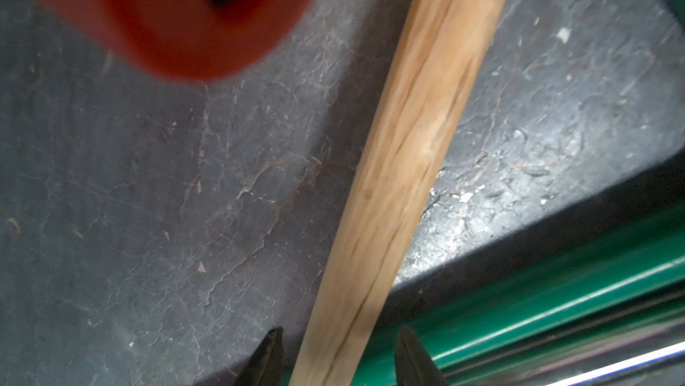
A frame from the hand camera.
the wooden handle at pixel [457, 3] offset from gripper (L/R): 3 cm right
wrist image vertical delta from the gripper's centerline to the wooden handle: 10 cm up
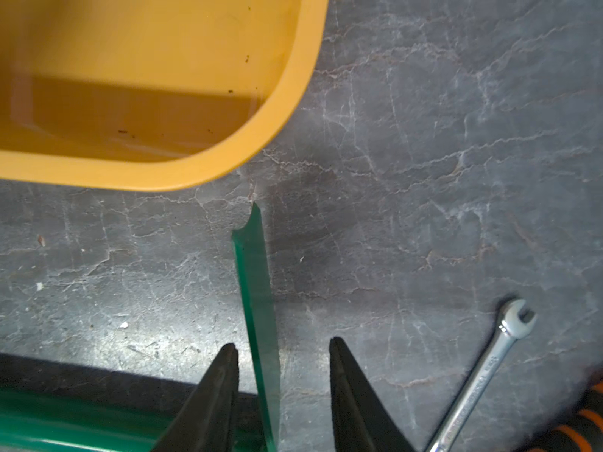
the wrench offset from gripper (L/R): 14 cm right
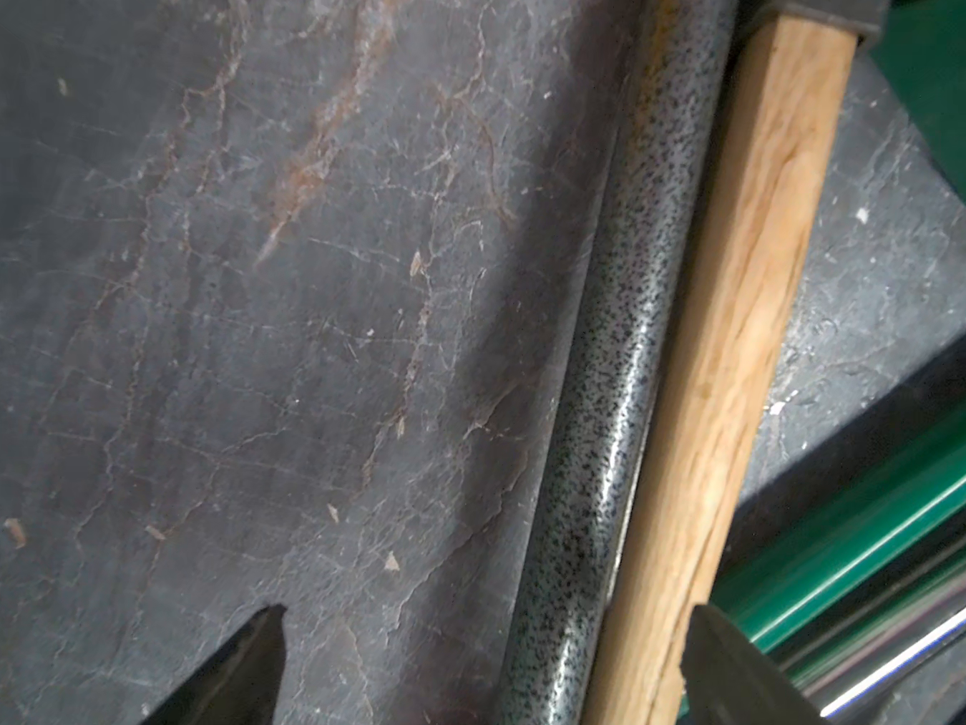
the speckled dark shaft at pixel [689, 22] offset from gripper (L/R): 5 cm right
